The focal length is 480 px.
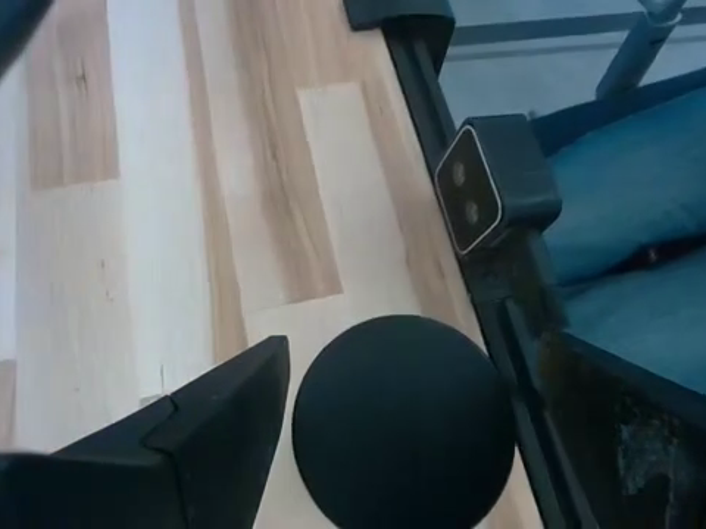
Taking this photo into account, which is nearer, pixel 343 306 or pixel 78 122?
pixel 343 306

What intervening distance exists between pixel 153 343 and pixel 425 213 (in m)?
0.13

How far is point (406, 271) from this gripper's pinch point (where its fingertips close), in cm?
10.7

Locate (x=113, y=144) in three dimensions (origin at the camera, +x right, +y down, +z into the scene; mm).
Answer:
(-111, -56, 227)

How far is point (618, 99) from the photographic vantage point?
23.88 inches

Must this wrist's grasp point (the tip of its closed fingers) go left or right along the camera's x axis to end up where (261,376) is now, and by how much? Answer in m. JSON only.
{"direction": "left", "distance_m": 0.032}

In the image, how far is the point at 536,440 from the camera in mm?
191

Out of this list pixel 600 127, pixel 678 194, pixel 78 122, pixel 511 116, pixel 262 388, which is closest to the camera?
pixel 262 388

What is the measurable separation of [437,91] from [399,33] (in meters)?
0.04

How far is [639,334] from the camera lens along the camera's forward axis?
469 mm

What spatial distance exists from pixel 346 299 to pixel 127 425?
0.14 m

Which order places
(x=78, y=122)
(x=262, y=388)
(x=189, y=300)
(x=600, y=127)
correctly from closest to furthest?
(x=262, y=388), (x=189, y=300), (x=78, y=122), (x=600, y=127)

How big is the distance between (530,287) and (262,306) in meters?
0.11

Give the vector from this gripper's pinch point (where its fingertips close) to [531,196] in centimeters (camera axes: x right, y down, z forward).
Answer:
(4.9, -4.5, 6.1)

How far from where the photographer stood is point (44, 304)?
0.20m

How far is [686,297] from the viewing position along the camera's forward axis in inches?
18.80

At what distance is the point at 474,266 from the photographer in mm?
211

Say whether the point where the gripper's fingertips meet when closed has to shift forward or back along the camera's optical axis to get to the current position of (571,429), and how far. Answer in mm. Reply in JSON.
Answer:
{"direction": "back", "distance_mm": 19}

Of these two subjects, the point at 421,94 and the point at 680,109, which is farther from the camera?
the point at 680,109

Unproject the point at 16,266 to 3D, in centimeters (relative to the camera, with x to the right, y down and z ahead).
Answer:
(-13.9, 0.1, 20.3)

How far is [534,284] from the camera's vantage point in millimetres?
176

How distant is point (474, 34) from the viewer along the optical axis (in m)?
1.36

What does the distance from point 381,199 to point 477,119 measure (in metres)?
0.06

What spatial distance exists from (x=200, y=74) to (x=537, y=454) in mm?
237

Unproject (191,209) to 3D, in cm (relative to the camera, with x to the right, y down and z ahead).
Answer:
(-7.2, -2.5, 21.8)

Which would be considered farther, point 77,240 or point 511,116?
point 77,240

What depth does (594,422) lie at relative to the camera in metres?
0.08
